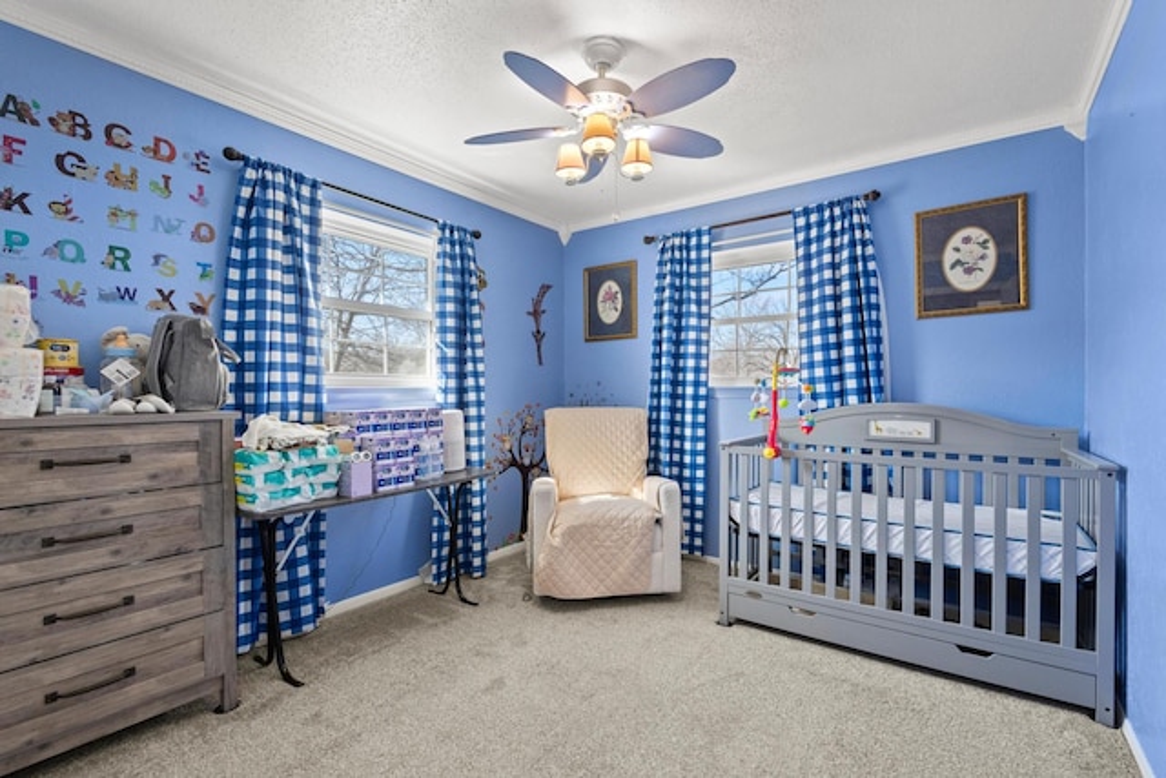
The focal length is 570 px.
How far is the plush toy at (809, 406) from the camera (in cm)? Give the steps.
Opposite edges: (808, 383), (808, 434)
Physical span ≈ 25.8 cm
Apparent span = 434 − 383 = 51 px
Distance = focal length × physical span ÷ apparent span = 570 × 25.8 ÷ 51 = 288.4 cm
